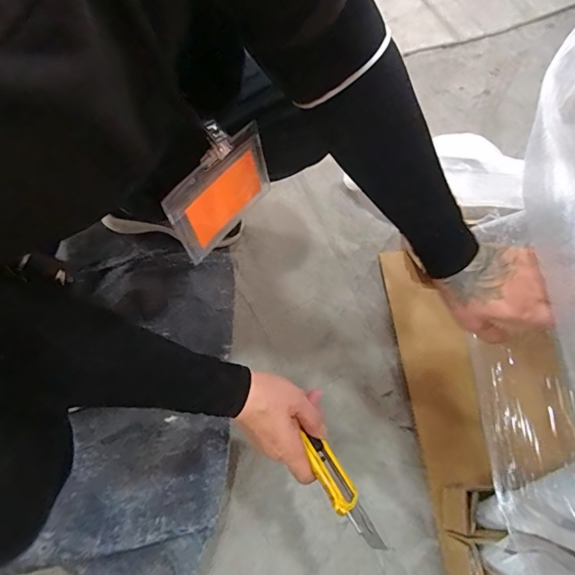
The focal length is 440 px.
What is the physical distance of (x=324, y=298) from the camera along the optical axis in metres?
0.781

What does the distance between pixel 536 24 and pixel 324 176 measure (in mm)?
732

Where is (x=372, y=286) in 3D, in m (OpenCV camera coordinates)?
(0.151, -0.005, 0.790)

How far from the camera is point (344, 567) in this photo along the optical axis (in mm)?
638

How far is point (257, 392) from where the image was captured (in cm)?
44.4

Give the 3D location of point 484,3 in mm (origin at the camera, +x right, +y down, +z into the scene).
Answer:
(510, -739, 1083)

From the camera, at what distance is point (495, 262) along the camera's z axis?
17.47 inches

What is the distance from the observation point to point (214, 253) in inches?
30.96

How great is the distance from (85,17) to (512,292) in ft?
1.343

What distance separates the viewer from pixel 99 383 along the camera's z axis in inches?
15.64

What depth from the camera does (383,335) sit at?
767 mm

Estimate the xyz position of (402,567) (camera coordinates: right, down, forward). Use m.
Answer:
(0.162, 0.394, 0.673)

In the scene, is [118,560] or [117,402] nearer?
[117,402]

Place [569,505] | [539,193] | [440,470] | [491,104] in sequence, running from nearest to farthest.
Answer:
[539,193] < [569,505] < [440,470] < [491,104]

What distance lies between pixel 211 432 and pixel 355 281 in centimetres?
34.9

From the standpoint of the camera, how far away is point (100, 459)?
65.8 cm

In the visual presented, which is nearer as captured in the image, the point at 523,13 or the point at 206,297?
the point at 206,297

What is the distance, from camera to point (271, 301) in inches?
30.39

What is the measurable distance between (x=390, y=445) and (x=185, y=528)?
32.4 cm

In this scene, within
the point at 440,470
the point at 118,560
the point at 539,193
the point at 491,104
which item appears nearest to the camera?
the point at 539,193

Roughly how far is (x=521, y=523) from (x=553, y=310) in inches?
12.61

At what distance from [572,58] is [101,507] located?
76.1 centimetres

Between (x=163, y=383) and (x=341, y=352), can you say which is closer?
(x=163, y=383)
